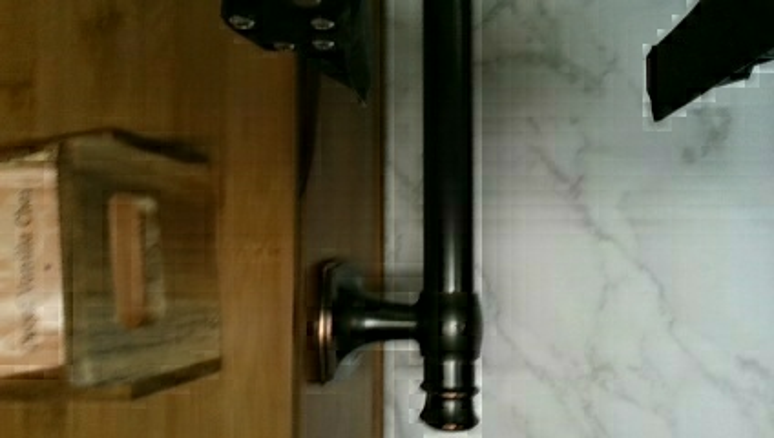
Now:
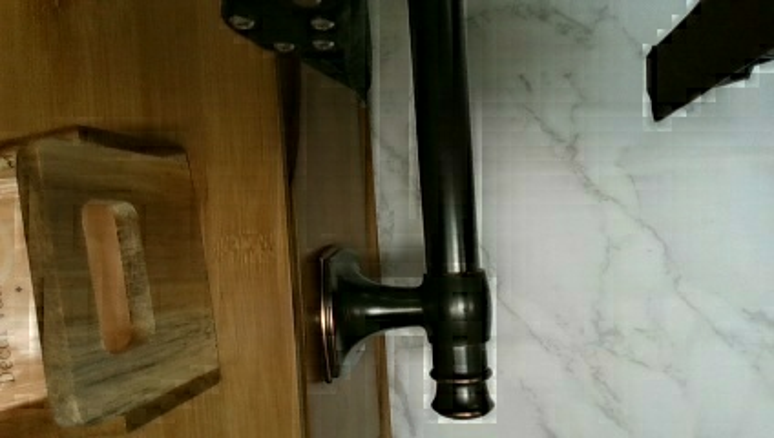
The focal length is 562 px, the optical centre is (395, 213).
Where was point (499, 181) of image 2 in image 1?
[503, 214]
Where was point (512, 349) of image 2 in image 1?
[507, 377]
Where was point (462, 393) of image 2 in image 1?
[449, 406]
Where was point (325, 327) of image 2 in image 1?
[323, 332]
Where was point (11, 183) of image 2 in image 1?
[51, 173]
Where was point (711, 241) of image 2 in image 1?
[706, 286]
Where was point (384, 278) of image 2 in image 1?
[385, 294]
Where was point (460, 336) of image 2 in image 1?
[450, 351]
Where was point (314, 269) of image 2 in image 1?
[317, 277]
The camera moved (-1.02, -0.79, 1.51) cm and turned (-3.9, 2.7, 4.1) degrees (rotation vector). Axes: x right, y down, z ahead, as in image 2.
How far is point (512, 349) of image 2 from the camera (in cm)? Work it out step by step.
Same point in image 1: (507, 377)
Lens distortion: small
Without the rotation = (507, 377) rotated by (3.9, -2.7, -4.1) degrees = (488, 328)
Disparity in x = 488 − 512 = -24 px
Pixels from centre = 488 − 395 = 93 px
Depth = (focal length × move right − pixels from centre × move ahead) / disparity = (562 × (-1.02) − 93 × 1.51) / (-24) = (-573.24 − 140.43) / (-24) = -713.67 / (-24) = 29.7 cm
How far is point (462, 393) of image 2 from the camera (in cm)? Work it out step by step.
Same point in image 1: (449, 406)
Lens distortion: small
Without the rotation = (449, 406) rotated by (3.9, -2.7, -4.1) degrees = (434, 360)
Disparity in y = 360 − 393 = -33 px
Pixels from centre = 360 − 213 = 147 px
Depth = (focal length × move down − pixels from centre × move ahead) / disparity = (562 × (-0.79) − 147 × 1.51) / (-33) = (-443.98 − 221.97) / (-33) = -665.95 / (-33) = 20.2 cm
